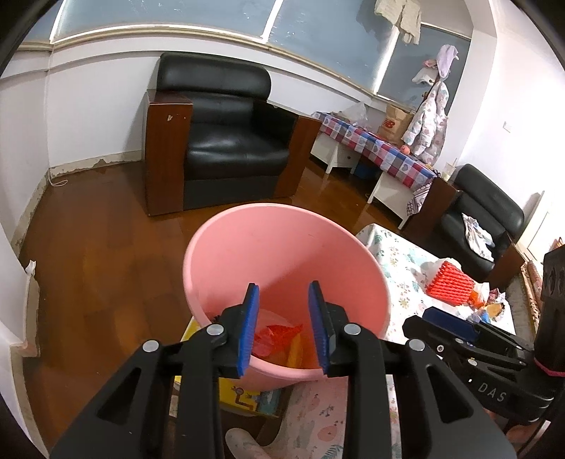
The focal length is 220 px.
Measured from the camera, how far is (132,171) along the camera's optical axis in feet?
3.816

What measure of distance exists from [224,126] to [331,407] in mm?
1357

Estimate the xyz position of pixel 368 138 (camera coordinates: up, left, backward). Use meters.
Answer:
(0.773, -0.702, -1.588)

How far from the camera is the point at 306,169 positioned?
1.977m

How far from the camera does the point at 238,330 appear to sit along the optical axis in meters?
0.083

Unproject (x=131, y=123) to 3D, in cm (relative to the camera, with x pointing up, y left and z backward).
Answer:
(75.5, 104.9, -108.6)

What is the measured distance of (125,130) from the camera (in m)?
1.092

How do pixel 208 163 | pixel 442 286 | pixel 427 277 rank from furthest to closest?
pixel 208 163, pixel 427 277, pixel 442 286

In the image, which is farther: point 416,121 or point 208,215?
point 416,121

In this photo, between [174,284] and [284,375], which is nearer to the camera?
[284,375]

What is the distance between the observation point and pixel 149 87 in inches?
39.00

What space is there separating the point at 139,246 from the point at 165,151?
16.26 inches

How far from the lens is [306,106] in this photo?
5.969ft

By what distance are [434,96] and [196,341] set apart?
85.92 inches

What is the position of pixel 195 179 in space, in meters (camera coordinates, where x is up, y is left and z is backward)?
(0.241, 0.406, -0.922)

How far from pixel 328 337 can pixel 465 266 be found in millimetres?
1565

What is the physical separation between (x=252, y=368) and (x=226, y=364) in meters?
0.088

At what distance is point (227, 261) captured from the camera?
28.3 centimetres

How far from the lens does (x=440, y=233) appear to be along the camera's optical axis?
123.1 cm

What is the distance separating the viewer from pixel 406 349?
6.3 centimetres

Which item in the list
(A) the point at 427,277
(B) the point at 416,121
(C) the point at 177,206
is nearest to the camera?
(A) the point at 427,277

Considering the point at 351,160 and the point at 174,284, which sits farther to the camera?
the point at 351,160

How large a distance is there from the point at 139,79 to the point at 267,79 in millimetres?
905
